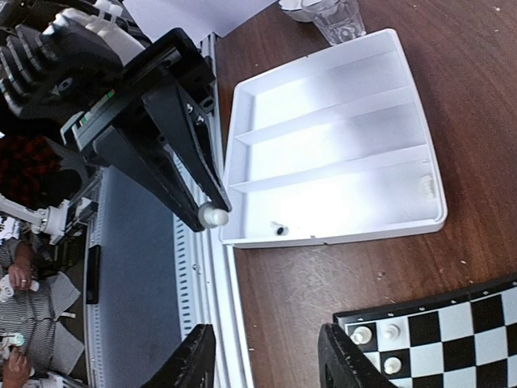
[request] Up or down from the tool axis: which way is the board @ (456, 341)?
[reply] down
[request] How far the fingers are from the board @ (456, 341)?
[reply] 21.5 centimeters
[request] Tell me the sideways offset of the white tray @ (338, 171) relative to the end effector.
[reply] 8.7 centimeters right
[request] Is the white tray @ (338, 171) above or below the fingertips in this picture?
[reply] above
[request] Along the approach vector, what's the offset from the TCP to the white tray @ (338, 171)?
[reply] 23.9 centimeters
